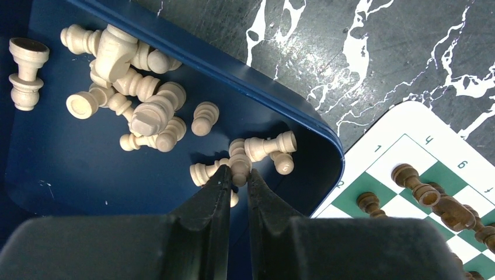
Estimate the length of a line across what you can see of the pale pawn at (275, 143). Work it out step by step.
Actual size ≈ 3.2 cm
Opposite edges: (246, 151), (295, 139)
Size in the image = √((295 - 246)² + (151 - 139)²) = 50 px
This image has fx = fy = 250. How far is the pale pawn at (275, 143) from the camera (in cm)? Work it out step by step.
Depth = focal length · actual size / size in the image = 250 · 3.2 / 50 = 16.0 cm
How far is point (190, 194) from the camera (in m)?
0.19
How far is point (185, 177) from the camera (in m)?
0.19
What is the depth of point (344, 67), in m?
0.15
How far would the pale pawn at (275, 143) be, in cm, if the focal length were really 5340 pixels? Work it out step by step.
Depth = focal length · actual size / size in the image = 5340 · 3.2 / 50 = 341.8 cm
